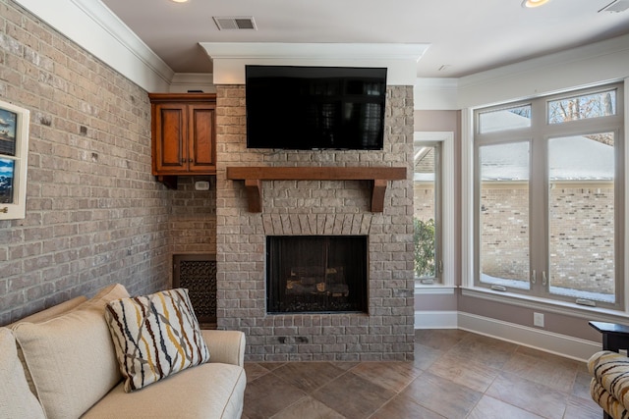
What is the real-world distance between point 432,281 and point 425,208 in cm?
82

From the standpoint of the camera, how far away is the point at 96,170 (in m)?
2.03

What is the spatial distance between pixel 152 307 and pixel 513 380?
8.62ft

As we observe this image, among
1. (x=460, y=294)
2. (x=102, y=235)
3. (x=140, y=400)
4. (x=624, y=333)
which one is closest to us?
(x=140, y=400)

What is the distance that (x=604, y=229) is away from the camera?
8.37ft

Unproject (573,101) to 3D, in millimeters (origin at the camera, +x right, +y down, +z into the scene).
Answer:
(2368, -989, 2689)

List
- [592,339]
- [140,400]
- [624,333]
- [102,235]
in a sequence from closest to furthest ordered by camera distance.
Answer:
[140,400], [624,333], [102,235], [592,339]

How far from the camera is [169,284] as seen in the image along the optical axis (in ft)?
9.92

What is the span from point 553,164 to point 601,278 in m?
1.08

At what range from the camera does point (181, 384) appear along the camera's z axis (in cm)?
142

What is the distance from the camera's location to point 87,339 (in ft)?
4.33

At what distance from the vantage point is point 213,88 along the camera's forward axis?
3072mm

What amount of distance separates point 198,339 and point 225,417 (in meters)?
0.47

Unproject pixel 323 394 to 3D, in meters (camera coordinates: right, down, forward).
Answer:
(0.07, 1.33, 2.10)

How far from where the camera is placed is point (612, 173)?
8.27 feet

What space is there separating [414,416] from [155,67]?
11.4ft

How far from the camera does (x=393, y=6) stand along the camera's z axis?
2.00 m

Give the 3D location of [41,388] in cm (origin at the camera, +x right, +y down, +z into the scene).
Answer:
(-105, 69, 113)

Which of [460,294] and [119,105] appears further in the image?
[460,294]

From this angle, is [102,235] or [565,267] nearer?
[102,235]

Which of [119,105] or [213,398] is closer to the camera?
[213,398]

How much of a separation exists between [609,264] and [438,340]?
63.1 inches

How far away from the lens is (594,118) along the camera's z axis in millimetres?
2580
